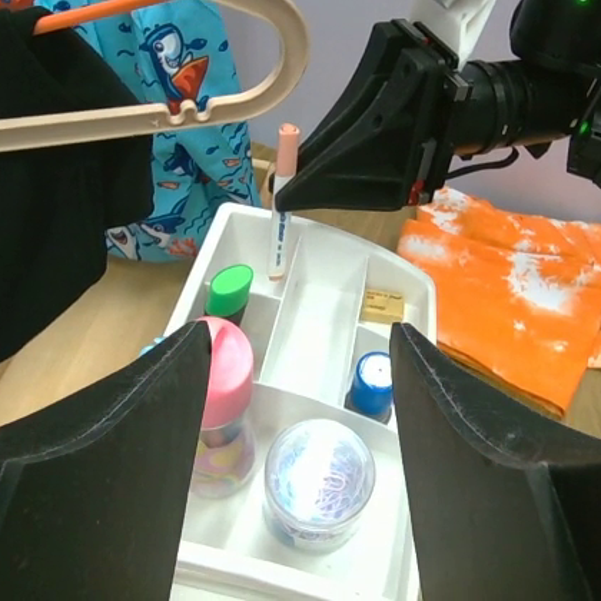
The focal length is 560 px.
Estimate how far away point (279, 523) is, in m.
0.30
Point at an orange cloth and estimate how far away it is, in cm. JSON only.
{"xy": [517, 311], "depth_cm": 67.9}
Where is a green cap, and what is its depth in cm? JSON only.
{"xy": [231, 285], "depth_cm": 30.8}
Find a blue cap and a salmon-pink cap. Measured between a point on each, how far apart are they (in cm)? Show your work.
Blue cap: pixel (371, 389), depth ≈ 32.4 cm
Salmon-pink cap: pixel (228, 399), depth ≈ 24.6 cm
Difference in the image plane ≈ 7.1 cm
Depth difference = 32.4 − 24.6 = 7.8 cm
Total distance = √(difference in the image plane² + depth difference²) = √(7.1² + 7.8²) = 10.5 cm
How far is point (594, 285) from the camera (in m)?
0.69
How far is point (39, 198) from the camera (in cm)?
30.9
